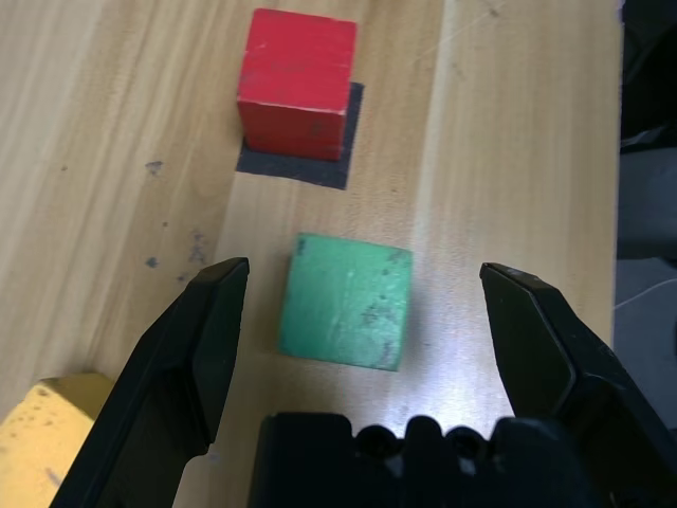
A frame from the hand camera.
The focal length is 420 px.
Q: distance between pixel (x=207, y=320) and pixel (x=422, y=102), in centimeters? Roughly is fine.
About 15 cm.
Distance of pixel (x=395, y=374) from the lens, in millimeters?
About 168 mm.
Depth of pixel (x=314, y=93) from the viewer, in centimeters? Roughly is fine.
About 15 cm.
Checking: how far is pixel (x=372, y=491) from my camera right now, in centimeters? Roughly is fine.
About 6 cm.
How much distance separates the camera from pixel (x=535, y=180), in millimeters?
About 188 mm.
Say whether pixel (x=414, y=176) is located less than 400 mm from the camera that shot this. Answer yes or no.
Yes.
